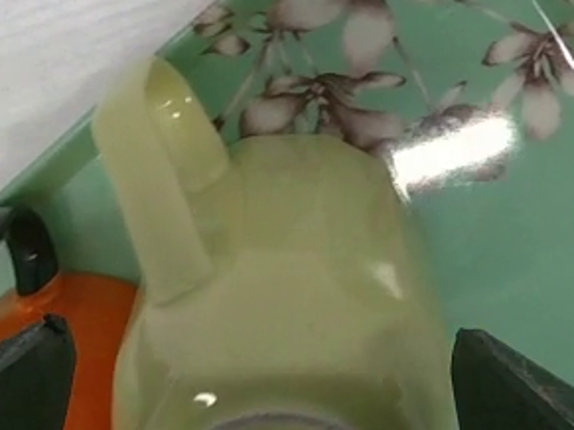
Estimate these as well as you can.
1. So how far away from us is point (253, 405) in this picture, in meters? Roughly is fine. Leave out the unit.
0.14
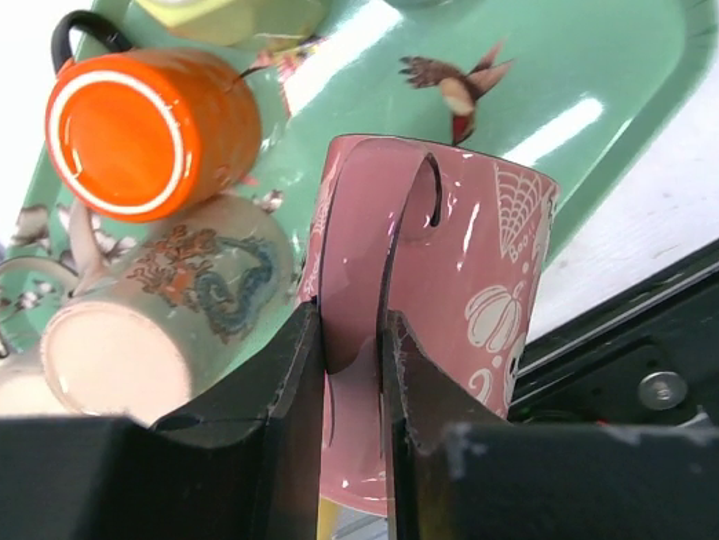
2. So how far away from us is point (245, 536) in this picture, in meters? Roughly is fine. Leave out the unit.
0.06
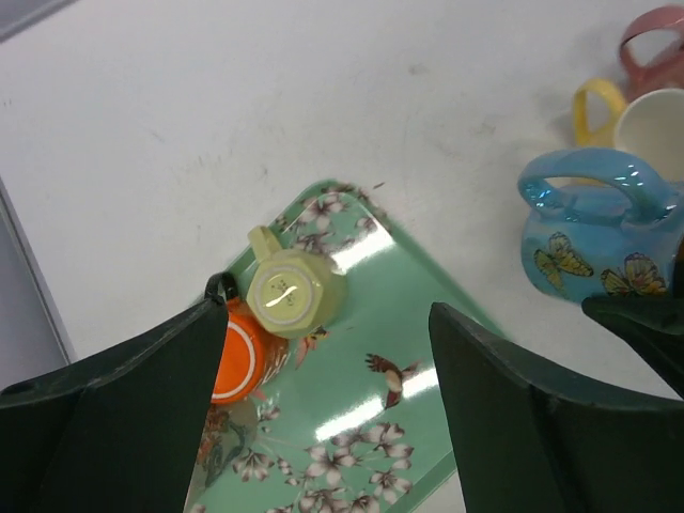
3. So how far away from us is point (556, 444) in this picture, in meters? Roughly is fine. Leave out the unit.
0.06
